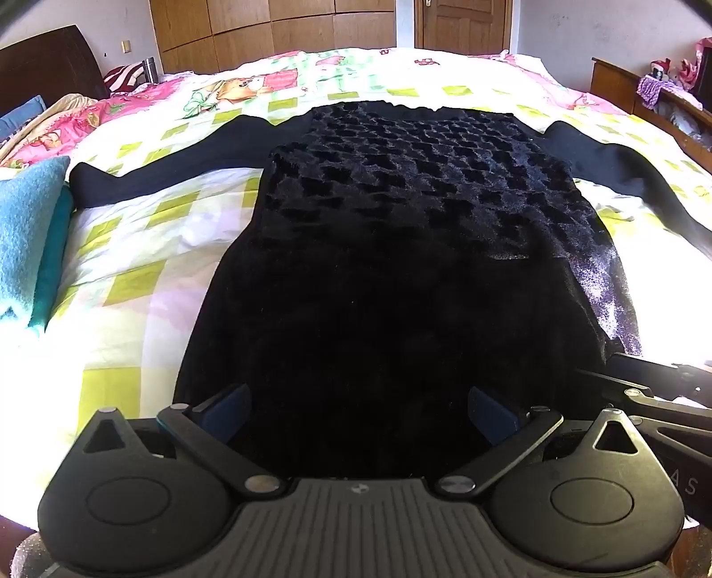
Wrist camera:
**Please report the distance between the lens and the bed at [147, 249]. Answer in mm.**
Estimated at 261 millimeters.

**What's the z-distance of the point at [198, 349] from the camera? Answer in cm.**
Somewhere near 17.4 centimeters.

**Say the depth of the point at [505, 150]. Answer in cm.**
The camera is 35.4 centimeters from the point at [505, 150].

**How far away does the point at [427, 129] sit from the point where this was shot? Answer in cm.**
40.6 centimeters or so.

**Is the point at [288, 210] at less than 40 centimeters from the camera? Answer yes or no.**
Yes.

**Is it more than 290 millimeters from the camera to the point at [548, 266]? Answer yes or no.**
No.

